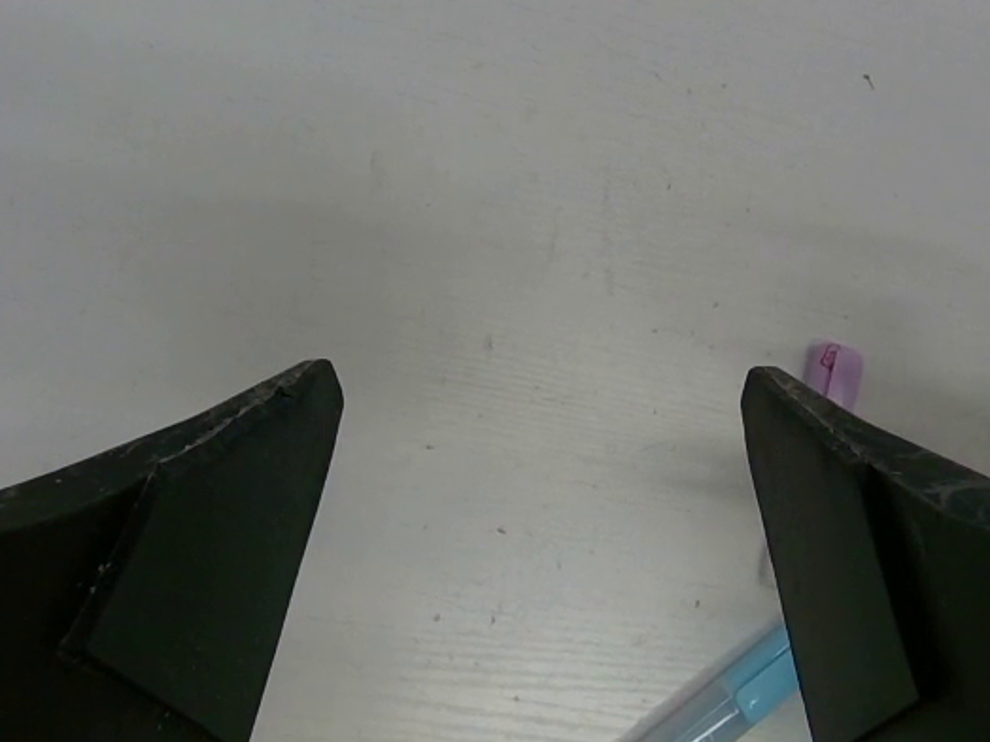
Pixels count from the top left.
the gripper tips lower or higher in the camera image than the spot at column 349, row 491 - higher
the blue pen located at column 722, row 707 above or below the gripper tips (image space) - below
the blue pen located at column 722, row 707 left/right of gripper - right
